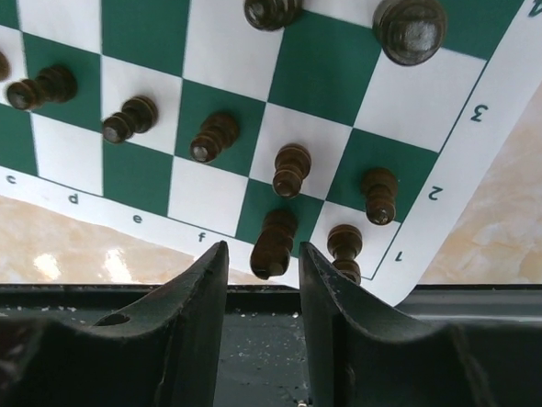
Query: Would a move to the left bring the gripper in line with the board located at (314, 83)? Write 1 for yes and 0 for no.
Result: 0
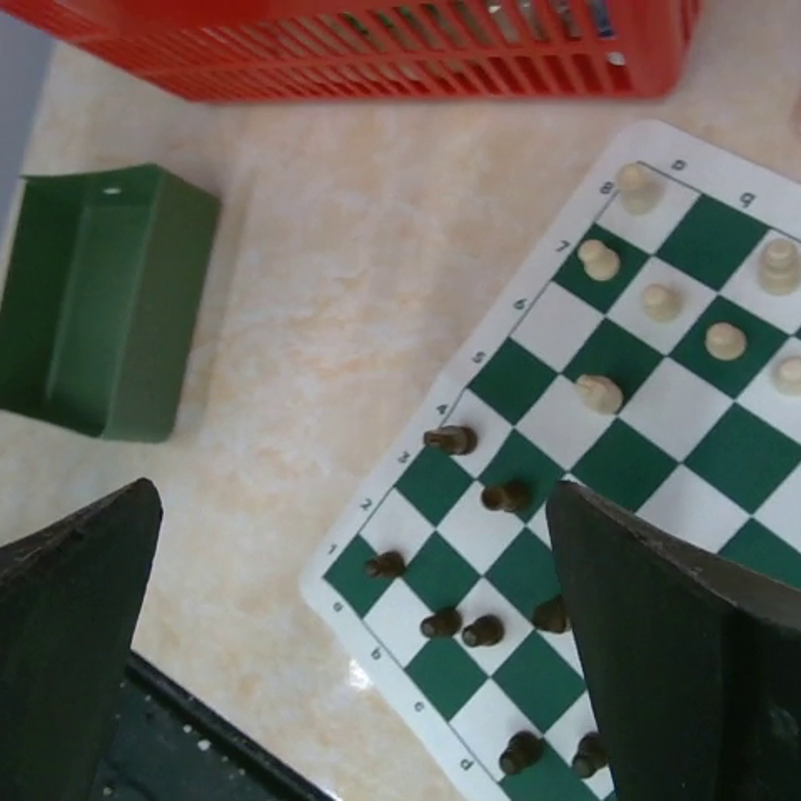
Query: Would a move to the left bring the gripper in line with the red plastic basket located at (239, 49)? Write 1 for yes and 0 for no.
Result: 1
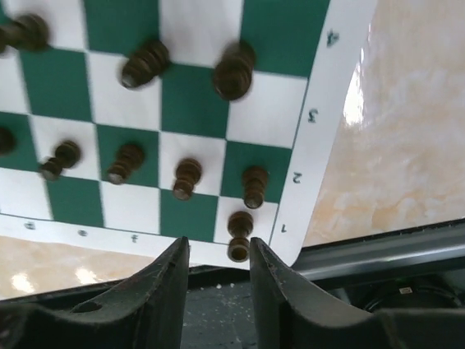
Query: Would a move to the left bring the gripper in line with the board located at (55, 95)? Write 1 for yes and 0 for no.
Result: 1
